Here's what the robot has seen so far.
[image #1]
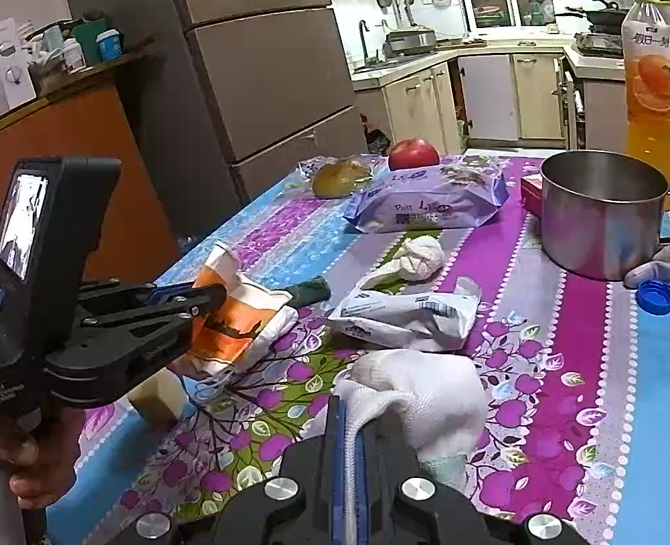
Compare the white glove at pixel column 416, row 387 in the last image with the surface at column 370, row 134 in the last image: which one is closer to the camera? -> The white glove at pixel column 416, row 387 in the last image is closer.
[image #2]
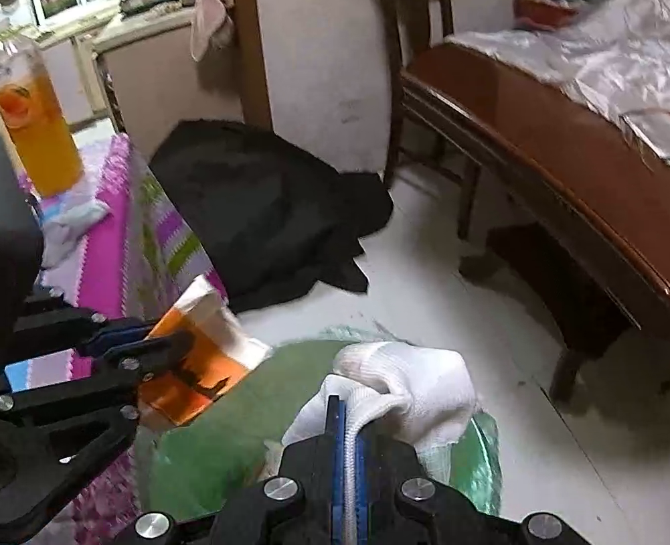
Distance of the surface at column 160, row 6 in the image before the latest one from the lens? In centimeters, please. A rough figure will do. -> Estimated at 77 centimeters.
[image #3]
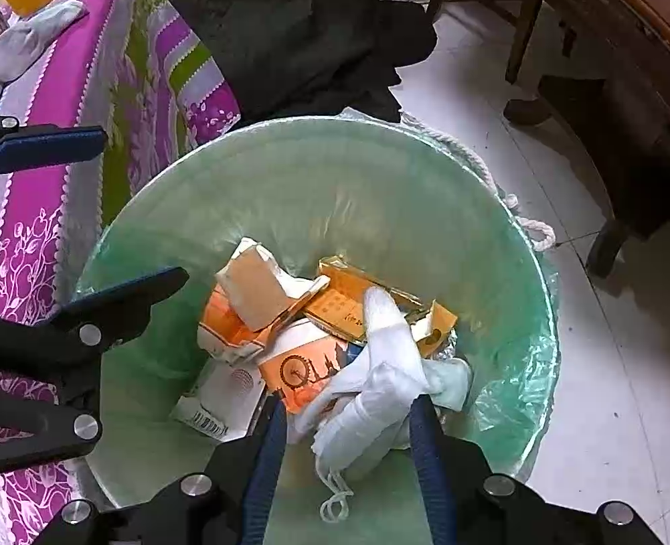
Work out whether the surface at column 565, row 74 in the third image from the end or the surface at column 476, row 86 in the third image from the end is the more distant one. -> That's the surface at column 476, row 86 in the third image from the end.
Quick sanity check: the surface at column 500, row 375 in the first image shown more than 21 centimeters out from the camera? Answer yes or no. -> yes
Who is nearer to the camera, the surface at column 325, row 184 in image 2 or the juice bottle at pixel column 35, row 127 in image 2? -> The juice bottle at pixel column 35, row 127 in image 2, by the look of it.
